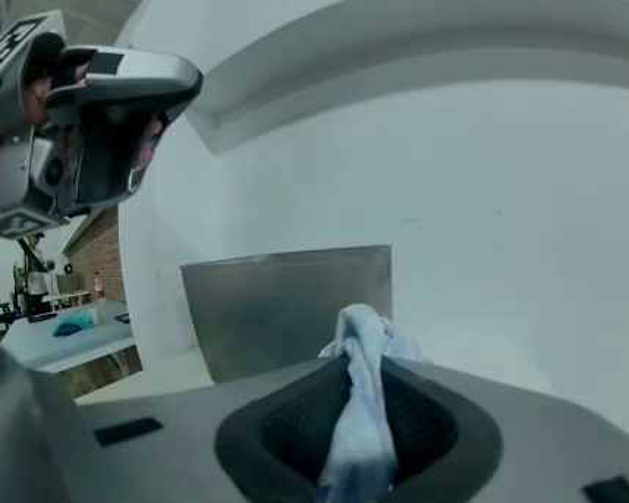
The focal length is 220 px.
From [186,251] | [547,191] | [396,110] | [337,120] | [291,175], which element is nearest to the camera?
[547,191]

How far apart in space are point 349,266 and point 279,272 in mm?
87

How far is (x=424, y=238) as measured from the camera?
388 millimetres

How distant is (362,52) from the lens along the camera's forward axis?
16.27 inches

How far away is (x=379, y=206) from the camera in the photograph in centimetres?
42.9

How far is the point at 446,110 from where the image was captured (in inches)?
13.43

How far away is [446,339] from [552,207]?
0.337 m

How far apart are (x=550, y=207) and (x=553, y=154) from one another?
10.6 cm

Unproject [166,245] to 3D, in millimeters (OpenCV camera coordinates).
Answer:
(-386, -14, 546)

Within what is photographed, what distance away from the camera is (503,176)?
0.300 m

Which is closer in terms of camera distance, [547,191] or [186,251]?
[547,191]

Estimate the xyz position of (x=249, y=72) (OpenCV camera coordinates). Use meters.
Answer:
(-0.187, -0.456, 0.488)

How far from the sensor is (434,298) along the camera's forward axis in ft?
1.267

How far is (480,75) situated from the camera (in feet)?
0.964

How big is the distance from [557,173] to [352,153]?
1.384 feet

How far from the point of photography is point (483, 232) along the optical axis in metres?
0.330

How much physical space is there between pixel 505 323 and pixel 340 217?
16.02 inches

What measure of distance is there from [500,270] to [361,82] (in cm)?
50.4

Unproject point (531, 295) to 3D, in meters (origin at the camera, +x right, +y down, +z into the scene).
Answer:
(0.401, 0.087, 0.288)

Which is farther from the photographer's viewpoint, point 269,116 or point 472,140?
point 269,116

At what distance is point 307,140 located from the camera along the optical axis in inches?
19.83

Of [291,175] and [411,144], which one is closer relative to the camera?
[411,144]

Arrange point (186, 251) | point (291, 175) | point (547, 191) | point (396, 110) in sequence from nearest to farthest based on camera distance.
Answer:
point (547, 191), point (396, 110), point (291, 175), point (186, 251)
